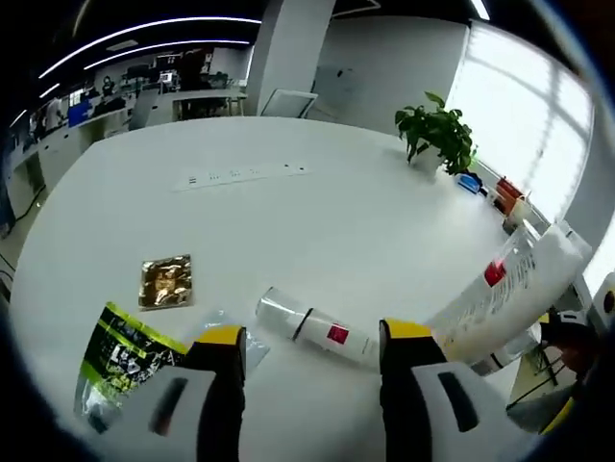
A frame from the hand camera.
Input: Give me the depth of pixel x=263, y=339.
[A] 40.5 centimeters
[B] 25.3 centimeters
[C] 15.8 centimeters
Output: C
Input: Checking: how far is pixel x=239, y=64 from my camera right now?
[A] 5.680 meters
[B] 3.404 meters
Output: B
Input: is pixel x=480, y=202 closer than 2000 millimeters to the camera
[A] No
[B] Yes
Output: B
